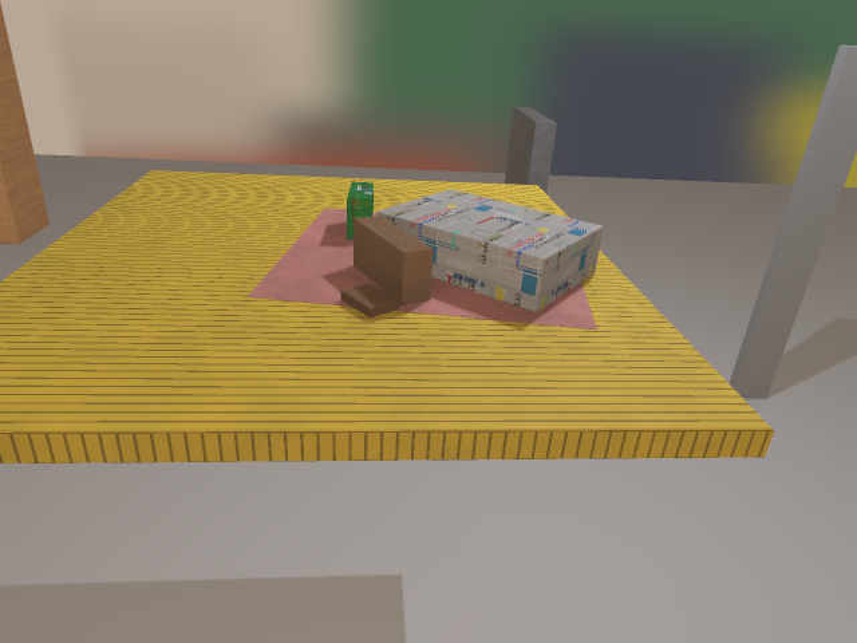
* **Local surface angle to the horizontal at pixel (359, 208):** 90°
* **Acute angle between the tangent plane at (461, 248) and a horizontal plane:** 90°
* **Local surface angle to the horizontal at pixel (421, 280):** 90°
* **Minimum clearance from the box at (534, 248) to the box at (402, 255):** 0.005 m
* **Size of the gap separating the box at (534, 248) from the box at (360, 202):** 0.048 m
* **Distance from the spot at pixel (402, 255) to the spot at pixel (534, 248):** 0.142 m
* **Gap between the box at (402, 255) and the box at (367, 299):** 0.007 m
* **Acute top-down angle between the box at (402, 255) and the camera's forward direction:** 32°
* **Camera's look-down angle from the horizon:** 26°
